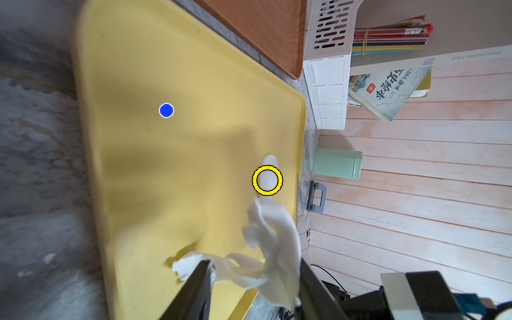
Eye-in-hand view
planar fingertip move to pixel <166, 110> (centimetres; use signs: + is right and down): (-5.1, -6.6)
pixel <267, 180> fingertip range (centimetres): 16.5
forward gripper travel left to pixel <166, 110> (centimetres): 4.8
